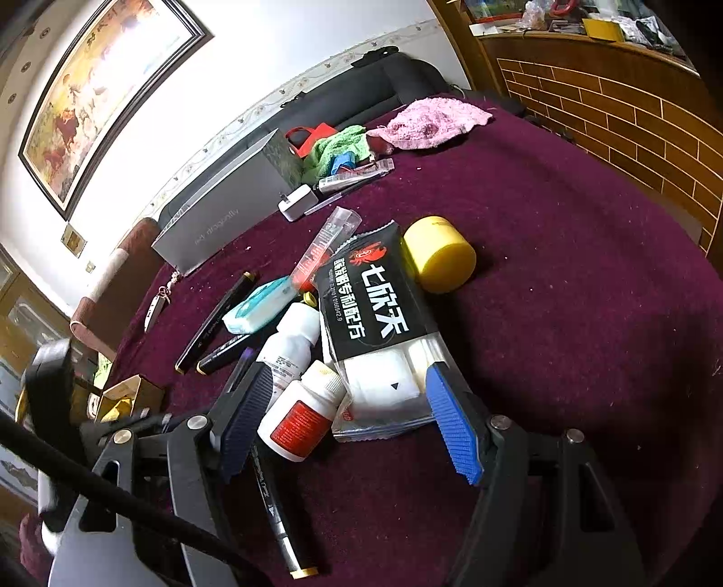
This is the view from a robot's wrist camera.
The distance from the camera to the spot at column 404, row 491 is 10.9 cm.
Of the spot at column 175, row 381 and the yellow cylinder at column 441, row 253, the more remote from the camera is the spot at column 175, row 381.
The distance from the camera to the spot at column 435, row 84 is 101.4 cm.
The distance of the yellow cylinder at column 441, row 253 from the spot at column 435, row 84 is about 138.4 cm.
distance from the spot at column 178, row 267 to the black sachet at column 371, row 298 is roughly 46.3 cm
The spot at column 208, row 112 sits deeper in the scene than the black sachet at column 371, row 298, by 105.9 cm.
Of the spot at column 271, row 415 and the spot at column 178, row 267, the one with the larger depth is the spot at column 178, row 267.
